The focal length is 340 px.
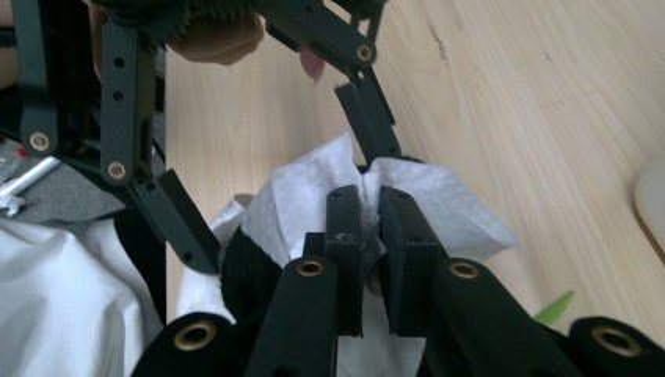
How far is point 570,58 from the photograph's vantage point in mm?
283

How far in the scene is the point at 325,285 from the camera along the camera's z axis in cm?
6.3

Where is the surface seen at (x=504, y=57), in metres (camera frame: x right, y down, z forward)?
(0.149, -0.113, 0.293)

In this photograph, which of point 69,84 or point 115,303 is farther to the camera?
point 115,303

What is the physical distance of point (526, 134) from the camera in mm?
265

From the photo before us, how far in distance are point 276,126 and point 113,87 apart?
0.20m

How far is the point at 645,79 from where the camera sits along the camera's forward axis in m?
0.27

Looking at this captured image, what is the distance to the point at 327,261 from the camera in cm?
6.9

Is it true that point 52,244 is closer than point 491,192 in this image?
No

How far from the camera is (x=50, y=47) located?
0.10 meters

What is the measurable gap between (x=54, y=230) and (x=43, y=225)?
0.01 meters

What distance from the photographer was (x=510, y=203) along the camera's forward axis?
0.25 m

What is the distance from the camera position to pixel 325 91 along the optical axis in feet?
1.01

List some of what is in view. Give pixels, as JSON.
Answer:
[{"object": "white tissue", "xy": [314, 195]}]

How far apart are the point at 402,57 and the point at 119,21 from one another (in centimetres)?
25.2

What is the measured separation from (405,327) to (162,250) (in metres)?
0.35

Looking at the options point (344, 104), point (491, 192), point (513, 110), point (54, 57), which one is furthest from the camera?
point (513, 110)

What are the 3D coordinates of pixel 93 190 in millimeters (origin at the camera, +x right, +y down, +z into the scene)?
(-763, 8, 1081)
